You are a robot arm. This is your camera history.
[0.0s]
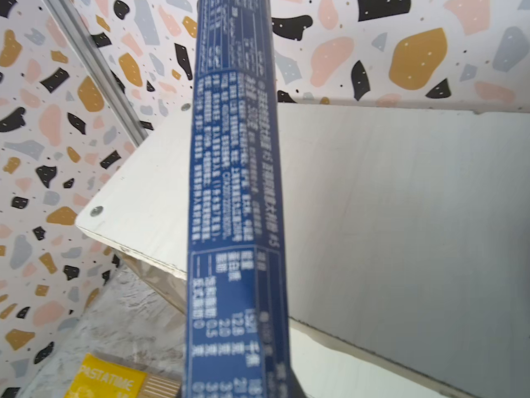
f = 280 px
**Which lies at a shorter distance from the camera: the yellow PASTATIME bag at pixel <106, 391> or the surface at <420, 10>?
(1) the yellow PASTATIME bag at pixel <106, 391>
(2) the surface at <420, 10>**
2

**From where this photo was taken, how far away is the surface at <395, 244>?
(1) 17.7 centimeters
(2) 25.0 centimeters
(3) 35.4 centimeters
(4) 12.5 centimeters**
1

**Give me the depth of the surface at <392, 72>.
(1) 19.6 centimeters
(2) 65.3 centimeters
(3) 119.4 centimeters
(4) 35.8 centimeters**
4

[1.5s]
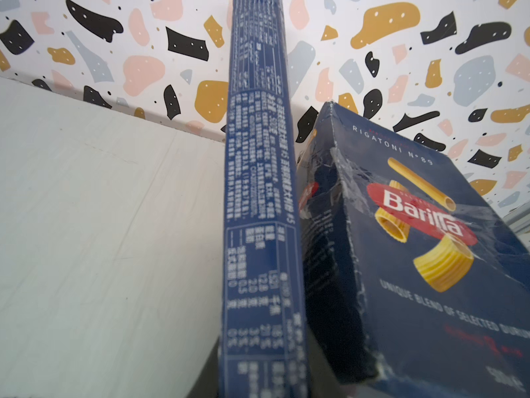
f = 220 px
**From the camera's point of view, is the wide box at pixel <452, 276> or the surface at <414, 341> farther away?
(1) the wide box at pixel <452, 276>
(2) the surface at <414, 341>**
1

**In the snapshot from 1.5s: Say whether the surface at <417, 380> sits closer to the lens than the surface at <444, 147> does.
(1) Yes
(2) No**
1

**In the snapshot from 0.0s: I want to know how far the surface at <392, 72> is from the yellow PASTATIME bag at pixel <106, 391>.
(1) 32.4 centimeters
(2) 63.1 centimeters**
2

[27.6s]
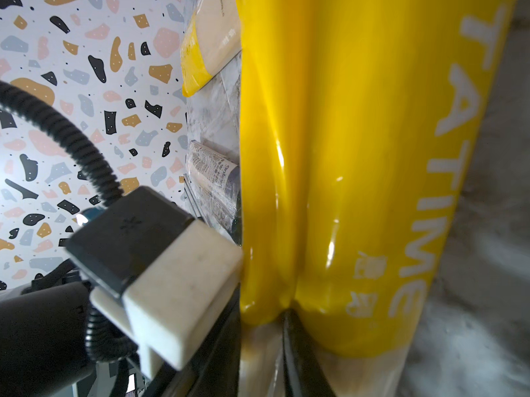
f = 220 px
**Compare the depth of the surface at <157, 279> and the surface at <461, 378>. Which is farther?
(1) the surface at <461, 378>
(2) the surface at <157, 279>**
1

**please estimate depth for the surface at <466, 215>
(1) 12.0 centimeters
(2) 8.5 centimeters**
2

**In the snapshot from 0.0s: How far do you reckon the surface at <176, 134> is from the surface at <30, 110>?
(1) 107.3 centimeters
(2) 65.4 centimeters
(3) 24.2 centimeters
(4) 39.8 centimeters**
4

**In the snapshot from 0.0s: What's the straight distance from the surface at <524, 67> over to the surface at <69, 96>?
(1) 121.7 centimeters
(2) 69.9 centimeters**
2

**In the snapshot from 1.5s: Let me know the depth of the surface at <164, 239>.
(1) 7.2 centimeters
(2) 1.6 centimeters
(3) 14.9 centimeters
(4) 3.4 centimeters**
3

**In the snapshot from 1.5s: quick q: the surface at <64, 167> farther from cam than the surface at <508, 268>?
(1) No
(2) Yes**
2

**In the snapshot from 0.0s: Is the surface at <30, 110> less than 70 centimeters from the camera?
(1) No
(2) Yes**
2

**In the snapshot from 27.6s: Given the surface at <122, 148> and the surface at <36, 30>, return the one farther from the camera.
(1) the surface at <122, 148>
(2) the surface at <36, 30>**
1

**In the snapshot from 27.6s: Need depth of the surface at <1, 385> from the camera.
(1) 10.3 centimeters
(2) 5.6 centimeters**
1

